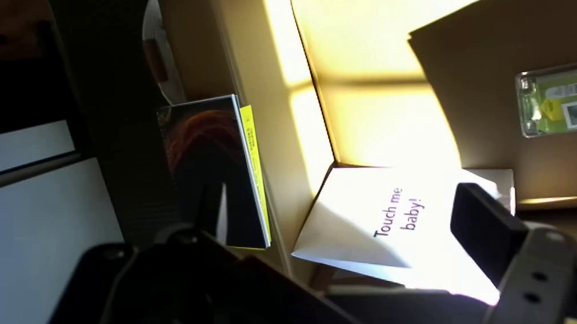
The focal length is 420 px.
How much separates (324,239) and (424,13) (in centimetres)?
38.3

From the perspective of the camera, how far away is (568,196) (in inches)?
26.76

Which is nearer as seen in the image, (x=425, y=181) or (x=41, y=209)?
(x=425, y=181)

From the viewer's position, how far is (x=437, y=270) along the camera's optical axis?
0.57 m

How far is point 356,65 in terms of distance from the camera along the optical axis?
735 millimetres

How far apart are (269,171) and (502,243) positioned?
1.674ft

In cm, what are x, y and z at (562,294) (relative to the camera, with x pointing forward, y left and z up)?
(9.1, -5.7, -2.8)

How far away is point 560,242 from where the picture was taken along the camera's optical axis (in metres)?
0.12

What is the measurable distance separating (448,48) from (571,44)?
153mm

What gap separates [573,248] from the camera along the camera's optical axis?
0.387 feet

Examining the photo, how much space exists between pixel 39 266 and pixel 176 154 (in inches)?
58.68

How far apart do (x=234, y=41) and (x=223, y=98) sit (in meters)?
0.10

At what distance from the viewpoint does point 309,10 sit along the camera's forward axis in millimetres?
760

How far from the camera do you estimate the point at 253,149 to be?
0.58 meters

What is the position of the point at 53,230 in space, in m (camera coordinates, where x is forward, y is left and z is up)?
(1.803, 1.041, -0.303)

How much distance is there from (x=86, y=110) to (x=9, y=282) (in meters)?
0.79

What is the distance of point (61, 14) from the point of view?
1.77 m

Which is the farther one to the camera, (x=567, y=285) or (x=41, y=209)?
(x=41, y=209)

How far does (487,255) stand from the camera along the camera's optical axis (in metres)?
0.14

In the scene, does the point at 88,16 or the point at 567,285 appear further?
the point at 88,16

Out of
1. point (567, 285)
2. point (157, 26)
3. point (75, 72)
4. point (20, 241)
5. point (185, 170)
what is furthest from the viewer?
point (75, 72)

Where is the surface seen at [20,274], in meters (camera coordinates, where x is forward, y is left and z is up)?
(1.656, 1.098, -0.463)

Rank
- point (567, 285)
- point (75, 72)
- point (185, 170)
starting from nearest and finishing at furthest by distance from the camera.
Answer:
point (567, 285) → point (185, 170) → point (75, 72)
